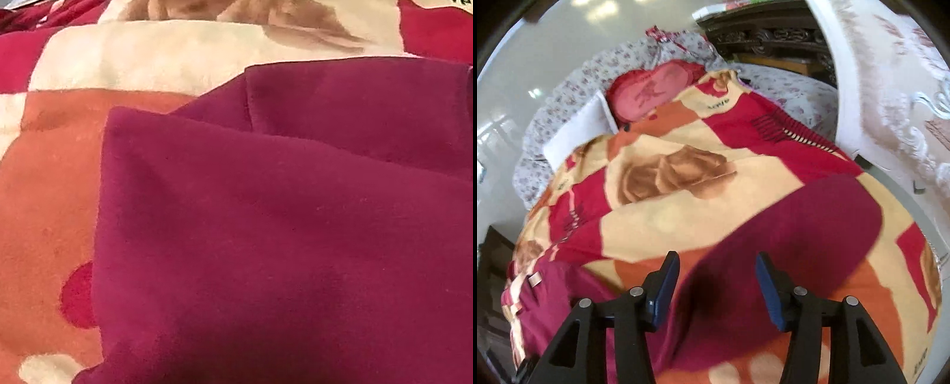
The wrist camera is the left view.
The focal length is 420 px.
Q: What distance is point (389, 321) from the camera at? No need to be exact. Don't use digits.
A: Twelve centimetres
Q: Please tell me the depth of point (384, 120) as seen from the camera. No need to be exact. Don't use digits.
A: Nineteen centimetres
Q: Distance, the dark red sweater at (380, 281) to point (35, 45)? No need to be exact. Don't use digits.
A: Twenty-six centimetres
Q: Where along the depth axis is the dark red sweater at (380, 281), counting from the camera? No need to be exact. Don't use digits.
A: Twelve centimetres
